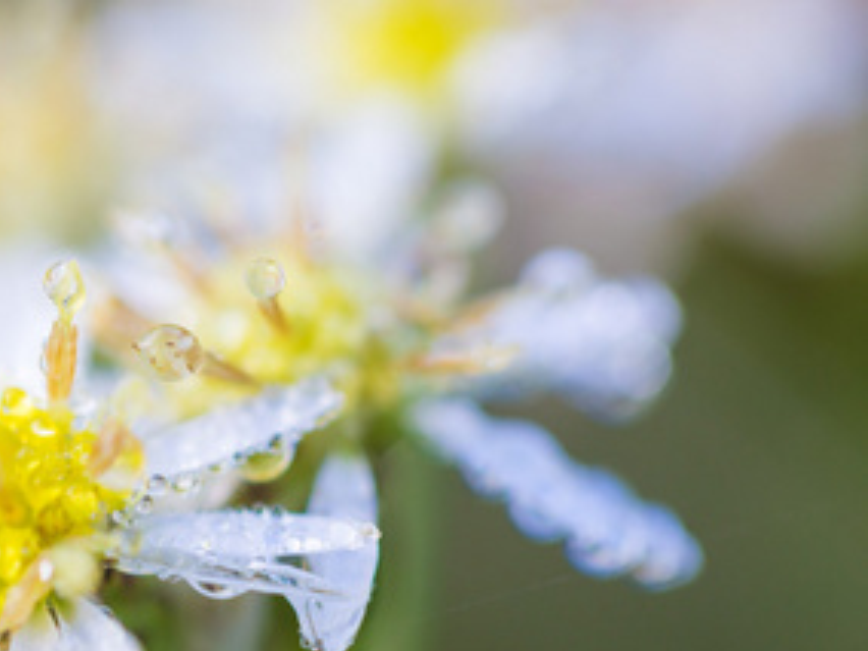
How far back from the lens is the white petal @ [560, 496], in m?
It's roughly 0.066 m from the lens.

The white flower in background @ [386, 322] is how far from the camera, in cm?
The depth is 7.2 cm.

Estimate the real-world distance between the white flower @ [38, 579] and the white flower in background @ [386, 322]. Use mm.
roughly 15 mm

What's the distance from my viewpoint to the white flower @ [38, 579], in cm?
The camera is 6.1 cm from the white flower @ [38, 579].

